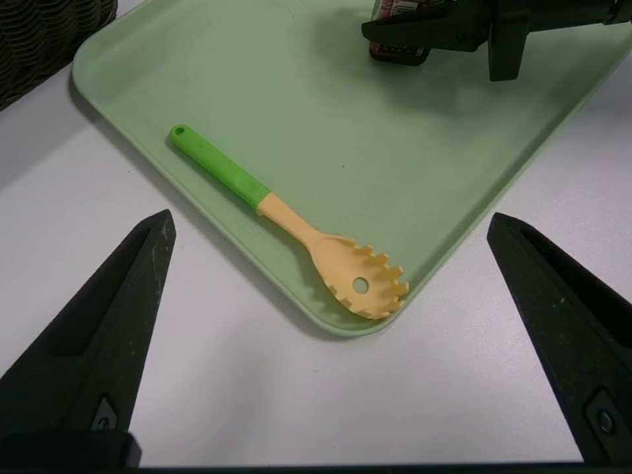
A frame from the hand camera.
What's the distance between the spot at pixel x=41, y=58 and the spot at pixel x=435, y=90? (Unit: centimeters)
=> I get 26.2 centimeters.
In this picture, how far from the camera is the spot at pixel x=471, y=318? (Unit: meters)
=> Maybe 0.253 meters.
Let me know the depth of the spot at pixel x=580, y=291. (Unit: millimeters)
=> It's about 92 millimeters away.
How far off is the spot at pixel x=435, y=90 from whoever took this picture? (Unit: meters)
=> Its depth is about 0.305 meters.
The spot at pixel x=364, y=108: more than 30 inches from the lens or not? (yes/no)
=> No.
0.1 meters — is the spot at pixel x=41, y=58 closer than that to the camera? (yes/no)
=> No.
